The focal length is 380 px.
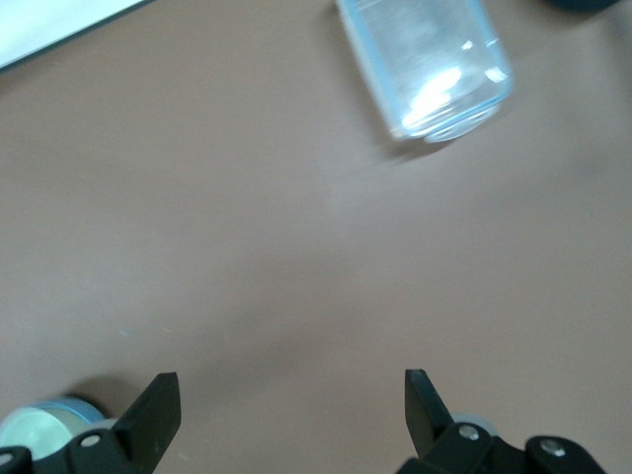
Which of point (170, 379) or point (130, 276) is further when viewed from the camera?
point (130, 276)

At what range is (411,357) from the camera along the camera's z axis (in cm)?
51.3

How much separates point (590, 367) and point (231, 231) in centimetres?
51.0

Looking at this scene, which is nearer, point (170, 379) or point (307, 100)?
point (170, 379)

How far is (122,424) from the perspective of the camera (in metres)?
0.115

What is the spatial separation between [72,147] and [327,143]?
0.337 m

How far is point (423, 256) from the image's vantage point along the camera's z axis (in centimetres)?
50.6

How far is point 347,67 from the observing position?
487 millimetres

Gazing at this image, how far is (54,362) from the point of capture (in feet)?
1.741

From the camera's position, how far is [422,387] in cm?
13.1

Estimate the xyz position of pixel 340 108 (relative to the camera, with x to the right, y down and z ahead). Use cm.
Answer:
(2.8, -16.7, 49.0)

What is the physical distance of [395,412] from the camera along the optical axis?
0.519 meters

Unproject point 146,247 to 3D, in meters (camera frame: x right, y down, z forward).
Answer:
(-0.231, 0.012, 0.512)

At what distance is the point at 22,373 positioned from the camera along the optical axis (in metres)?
0.530

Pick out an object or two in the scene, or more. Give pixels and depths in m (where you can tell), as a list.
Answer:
- blue bowl (55, 403): 0.474 m
- green bowl (30, 425)

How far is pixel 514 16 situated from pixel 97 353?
2.340ft

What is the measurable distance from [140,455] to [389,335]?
1.401 feet
